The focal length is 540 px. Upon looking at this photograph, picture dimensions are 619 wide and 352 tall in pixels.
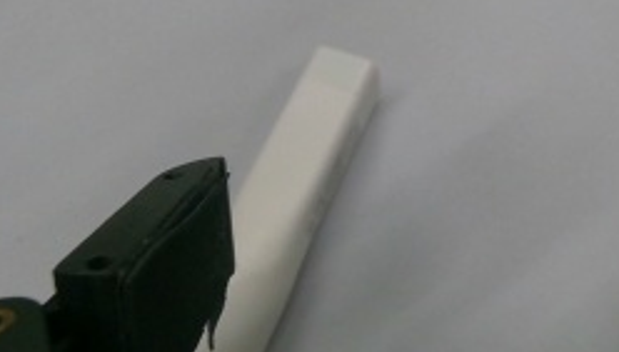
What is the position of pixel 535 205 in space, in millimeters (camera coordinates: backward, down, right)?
(-149, 9, 65)

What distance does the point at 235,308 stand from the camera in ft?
0.433

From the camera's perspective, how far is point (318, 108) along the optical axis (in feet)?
0.488

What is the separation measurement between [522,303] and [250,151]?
0.091 metres

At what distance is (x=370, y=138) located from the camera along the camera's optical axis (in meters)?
0.166

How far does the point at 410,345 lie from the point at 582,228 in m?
0.058

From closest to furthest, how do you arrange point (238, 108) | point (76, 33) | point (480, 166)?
point (480, 166)
point (238, 108)
point (76, 33)

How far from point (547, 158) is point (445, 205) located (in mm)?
34

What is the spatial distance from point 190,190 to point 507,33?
12.8 centimetres

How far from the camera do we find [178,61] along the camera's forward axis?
0.189m

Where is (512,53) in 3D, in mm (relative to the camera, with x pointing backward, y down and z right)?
(-168, -40, 66)

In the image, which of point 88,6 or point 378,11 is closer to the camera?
point 378,11

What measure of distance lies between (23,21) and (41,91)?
33 mm

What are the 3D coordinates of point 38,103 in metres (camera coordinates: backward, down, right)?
(-0.192, -0.024, -0.089)

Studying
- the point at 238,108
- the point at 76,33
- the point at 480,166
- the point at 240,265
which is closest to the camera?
the point at 240,265

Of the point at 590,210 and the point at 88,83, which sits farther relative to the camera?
the point at 88,83

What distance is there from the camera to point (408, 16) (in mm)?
180

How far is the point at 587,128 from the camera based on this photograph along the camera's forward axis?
0.507ft

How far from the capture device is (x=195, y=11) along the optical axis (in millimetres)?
196

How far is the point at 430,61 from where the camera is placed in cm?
17.2

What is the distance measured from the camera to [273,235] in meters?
0.137

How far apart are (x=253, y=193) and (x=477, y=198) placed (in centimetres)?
6.4

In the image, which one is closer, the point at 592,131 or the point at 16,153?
the point at 592,131
